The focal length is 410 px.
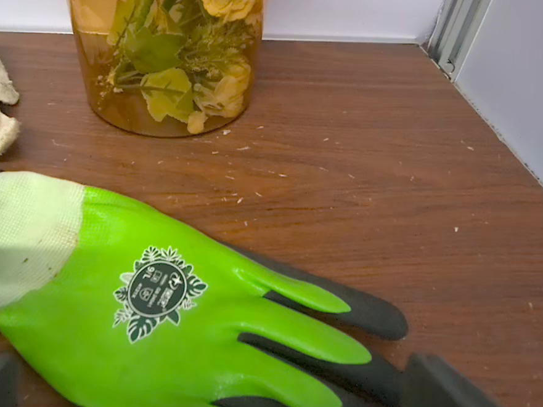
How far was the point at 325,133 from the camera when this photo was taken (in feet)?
1.15

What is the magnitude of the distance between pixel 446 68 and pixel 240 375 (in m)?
0.45

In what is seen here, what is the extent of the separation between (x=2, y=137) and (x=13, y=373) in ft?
0.76

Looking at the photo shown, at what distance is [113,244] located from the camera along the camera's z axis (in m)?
0.21

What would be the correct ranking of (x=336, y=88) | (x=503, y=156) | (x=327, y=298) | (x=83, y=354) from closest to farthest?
(x=83, y=354) → (x=327, y=298) → (x=503, y=156) → (x=336, y=88)

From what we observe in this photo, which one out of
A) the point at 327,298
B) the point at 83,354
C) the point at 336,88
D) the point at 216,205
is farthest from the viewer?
the point at 336,88

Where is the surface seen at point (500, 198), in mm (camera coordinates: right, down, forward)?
(153, -6, 325)

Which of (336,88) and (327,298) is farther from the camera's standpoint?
(336,88)

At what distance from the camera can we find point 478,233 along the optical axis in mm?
296

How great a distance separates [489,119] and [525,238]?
20.5 centimetres

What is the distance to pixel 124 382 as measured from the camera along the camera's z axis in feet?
0.56

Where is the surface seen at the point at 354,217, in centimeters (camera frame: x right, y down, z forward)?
(5.0, 0.7, 28.9)

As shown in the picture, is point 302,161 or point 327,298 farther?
point 302,161

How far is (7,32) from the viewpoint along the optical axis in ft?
1.33

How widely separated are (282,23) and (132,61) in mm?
250

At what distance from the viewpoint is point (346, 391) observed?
18.9cm

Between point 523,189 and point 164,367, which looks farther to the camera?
point 523,189

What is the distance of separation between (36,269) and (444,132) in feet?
1.08

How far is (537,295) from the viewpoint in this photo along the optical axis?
269mm

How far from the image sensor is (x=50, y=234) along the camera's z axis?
213 millimetres

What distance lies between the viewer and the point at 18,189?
22.4 centimetres

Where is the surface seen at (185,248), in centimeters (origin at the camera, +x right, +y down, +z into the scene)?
(-4.6, 2.2, 21.7)

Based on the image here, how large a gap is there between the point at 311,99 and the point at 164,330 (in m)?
0.26
